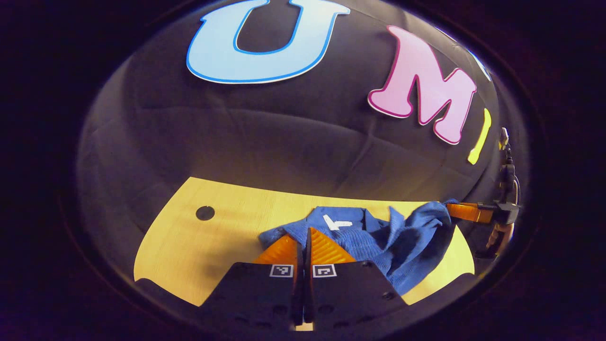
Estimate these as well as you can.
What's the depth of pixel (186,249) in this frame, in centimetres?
24.4 centimetres
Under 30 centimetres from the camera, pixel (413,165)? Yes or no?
no
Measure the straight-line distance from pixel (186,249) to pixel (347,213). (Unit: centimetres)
47.5 centimetres
